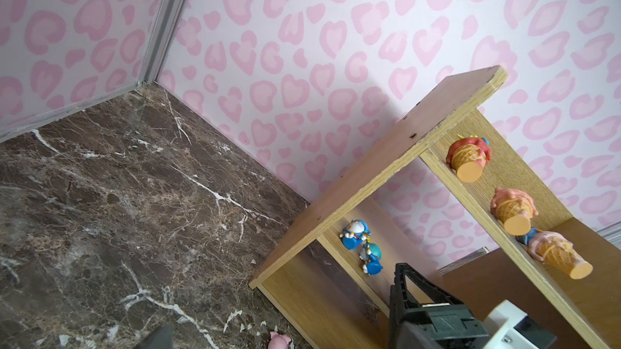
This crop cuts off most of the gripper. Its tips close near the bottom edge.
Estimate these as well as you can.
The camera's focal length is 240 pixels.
range to the blue-white figurine at pixel x=355, y=234 from gripper tips: 0.254 m
